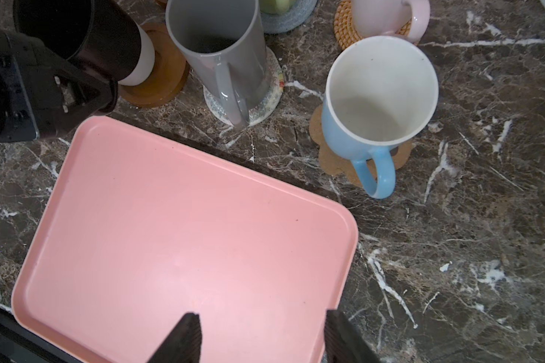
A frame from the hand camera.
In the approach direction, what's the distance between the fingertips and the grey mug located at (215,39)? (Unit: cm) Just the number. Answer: 26.3
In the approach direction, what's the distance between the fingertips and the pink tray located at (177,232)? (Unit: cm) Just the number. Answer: 19.1
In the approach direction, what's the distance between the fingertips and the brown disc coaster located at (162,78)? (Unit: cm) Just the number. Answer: 29.3
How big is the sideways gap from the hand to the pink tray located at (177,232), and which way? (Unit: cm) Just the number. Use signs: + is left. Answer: 10.8
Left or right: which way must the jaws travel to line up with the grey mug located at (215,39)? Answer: left
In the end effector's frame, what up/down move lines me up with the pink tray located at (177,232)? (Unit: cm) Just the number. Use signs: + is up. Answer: -10.3
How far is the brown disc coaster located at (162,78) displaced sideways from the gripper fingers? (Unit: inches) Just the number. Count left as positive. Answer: 5.3
